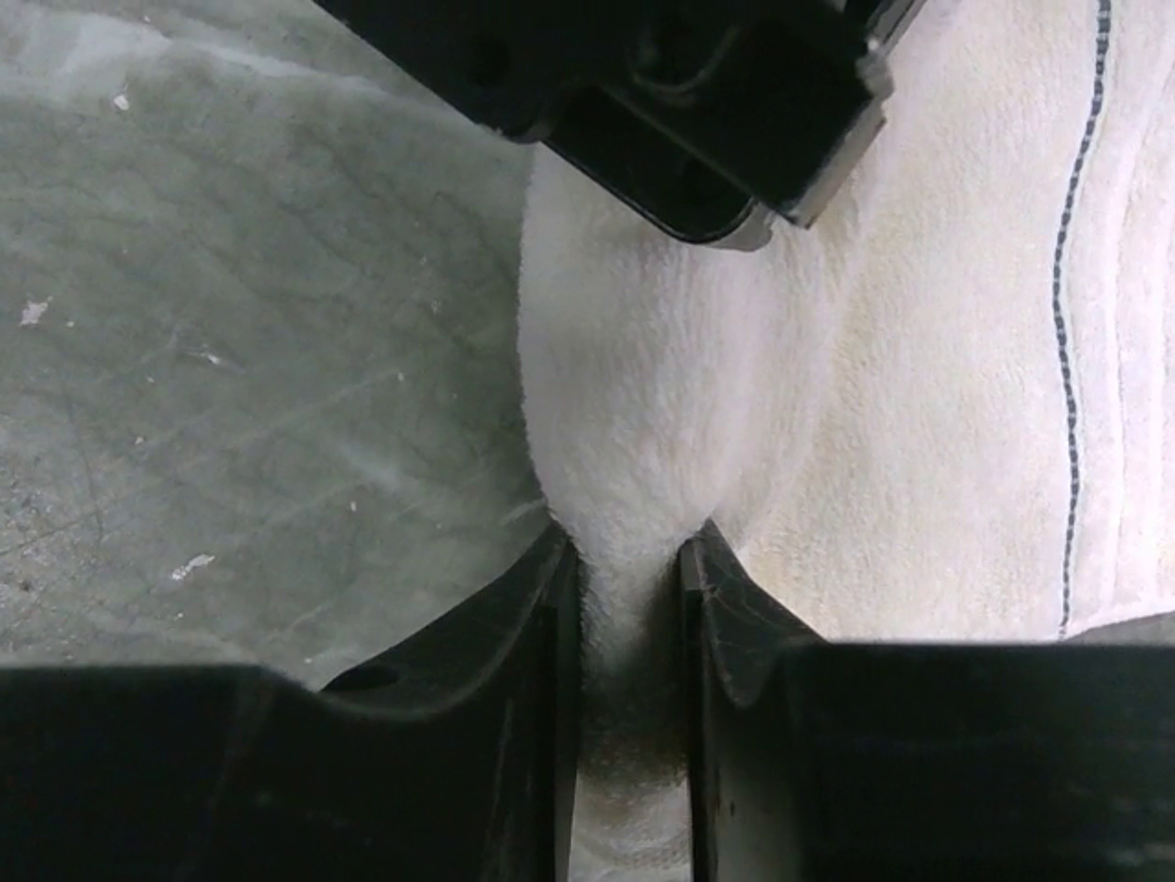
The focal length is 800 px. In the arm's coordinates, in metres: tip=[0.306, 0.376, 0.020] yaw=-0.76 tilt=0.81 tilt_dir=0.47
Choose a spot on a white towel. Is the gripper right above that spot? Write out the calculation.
White towel: pixel (964, 395)
Going straight down, the gripper lands at: (617, 521)
Error right in the image ≈ 0.076 m
Error up in the image ≈ 0.025 m
Image right, in the arm's axes = (cos(yaw), sin(yaw)) = (cos(-0.76), sin(-0.76)) = (0.725, -0.689)
Image up, in the arm's axes = (-sin(yaw), cos(yaw)) = (0.689, 0.725)
Move = error right × image right + error up × image up = 0.076 × (0.725, -0.689) + 0.025 × (0.689, 0.725) = (0.072, -0.034) m
Target = tip + move = (0.306, 0.376) + (0.072, -0.034) = (0.378, 0.342) m
Length of the move = √(0.072² + (-0.034)²) = 0.080 m
Lined up (within 0.02 m)? 0.080 ≥ 0.02, so no
